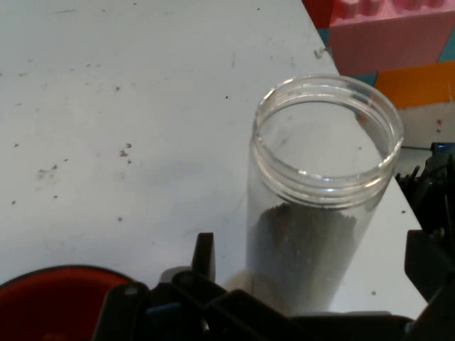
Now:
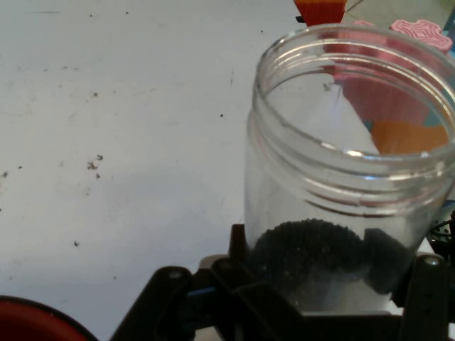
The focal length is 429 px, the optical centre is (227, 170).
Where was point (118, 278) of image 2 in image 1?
[155, 243]
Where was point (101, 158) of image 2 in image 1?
[129, 146]
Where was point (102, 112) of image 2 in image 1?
[125, 104]
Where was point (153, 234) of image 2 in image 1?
[178, 206]
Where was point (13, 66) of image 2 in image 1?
[44, 68]
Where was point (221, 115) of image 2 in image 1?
[227, 96]
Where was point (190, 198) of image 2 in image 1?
[206, 174]
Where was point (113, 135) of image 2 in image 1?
[137, 124]
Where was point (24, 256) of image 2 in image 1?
[81, 232]
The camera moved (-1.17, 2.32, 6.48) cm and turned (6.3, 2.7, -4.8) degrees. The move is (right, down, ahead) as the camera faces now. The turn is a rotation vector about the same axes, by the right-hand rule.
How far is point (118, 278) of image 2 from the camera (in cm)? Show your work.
Same point in image 1: (155, 243)
Lens distortion: small
Without the rotation = (155, 243) rotated by (-6.3, -2.7, 4.8) degrees = (124, 286)
Parallax in y = 286 - 278 = 8 px, too small to triangulate
Depth ~ 27.2 cm
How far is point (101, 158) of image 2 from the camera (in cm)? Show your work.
Same point in image 1: (129, 146)
Lens distortion: small
Without the rotation = (129, 146) rotated by (-6.3, -2.7, 4.8) degrees = (108, 184)
Parallax in y = 184 - 158 = 26 px
Pixels from centre = 184 - 170 = 14 px
Depth = (focal length * move down - pixels from centre * move ahead) / parallax = (429 * 2.32 - 14 * 6.48) / 26 = (995.28 - 90.72) / 26 = 904.56 / 26 = 34.8 cm
